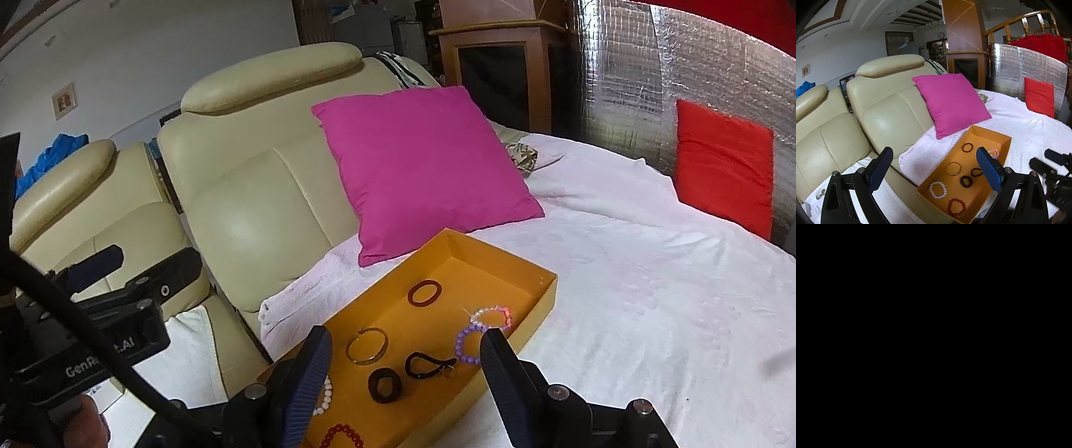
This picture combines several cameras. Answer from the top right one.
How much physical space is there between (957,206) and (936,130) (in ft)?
1.22

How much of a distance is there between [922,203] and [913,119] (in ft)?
1.28

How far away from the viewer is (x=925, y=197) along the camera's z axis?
28.1cm

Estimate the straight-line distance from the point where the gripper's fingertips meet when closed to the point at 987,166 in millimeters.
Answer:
71

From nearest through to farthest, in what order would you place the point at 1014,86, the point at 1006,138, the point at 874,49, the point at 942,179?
the point at 942,179 < the point at 1006,138 < the point at 1014,86 < the point at 874,49

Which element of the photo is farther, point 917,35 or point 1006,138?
point 917,35

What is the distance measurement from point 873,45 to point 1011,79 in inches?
168.55

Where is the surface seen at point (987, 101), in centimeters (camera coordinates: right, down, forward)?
(41.2, -12.8, 72.8)

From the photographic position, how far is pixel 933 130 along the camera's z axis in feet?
1.88

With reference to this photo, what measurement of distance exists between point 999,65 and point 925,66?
0.82 m

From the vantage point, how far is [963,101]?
56.2 cm

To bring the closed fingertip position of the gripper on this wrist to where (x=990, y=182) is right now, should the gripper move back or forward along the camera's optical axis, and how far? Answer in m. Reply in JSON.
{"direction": "back", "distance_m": 0.061}

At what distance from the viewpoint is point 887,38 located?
3.09 meters

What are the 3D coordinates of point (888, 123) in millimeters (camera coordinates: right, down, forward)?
(-217, 22, 471)

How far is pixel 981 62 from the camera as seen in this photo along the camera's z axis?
85.2 cm

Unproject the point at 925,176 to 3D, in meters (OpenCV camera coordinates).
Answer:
(-0.032, 0.229, 0.376)

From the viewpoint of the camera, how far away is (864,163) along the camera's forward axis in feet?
1.36

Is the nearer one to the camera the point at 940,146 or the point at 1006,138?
the point at 1006,138

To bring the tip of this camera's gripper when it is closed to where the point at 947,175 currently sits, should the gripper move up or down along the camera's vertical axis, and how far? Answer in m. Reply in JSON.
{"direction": "down", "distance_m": 0.177}

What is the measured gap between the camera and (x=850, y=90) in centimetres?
45.4

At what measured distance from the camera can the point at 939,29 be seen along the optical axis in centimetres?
378.8

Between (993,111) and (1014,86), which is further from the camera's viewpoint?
(1014,86)

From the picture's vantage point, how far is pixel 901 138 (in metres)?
0.48

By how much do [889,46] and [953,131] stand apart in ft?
14.82

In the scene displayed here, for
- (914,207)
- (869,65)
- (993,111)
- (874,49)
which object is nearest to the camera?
(914,207)

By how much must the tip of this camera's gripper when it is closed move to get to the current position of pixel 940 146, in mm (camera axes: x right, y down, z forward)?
(31, 95, 352)

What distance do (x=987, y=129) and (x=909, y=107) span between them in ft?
1.31
